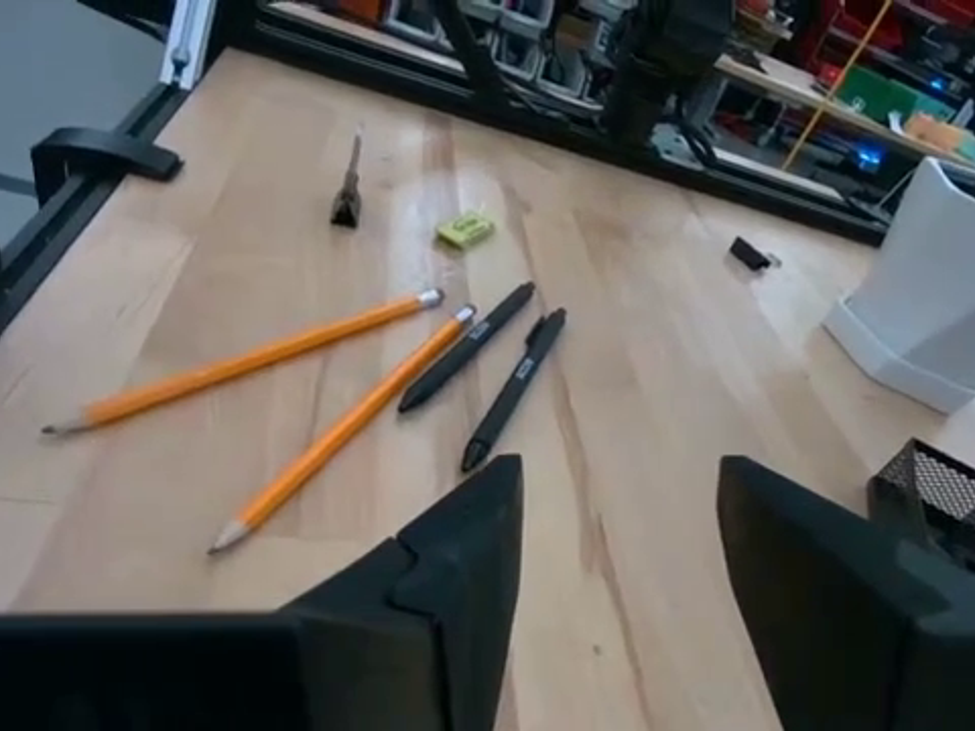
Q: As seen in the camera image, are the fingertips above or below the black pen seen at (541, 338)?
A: In the camera image, the fingertips are below the black pen seen at (541, 338).
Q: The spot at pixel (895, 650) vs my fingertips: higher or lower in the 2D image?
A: The spot at pixel (895, 650) is lower in the 2D image.
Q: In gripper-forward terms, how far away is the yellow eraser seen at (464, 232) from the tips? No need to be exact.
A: About 32 centimetres, forward only.
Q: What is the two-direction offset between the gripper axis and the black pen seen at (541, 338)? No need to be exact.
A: To line the gripper up with the black pen seen at (541, 338) in its own frame, it should move 2 centimetres left and 5 centimetres down.
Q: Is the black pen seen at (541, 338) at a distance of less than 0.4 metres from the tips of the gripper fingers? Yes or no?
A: yes
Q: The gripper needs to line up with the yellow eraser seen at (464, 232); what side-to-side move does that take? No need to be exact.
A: For the yellow eraser seen at (464, 232): 7 centimetres left.
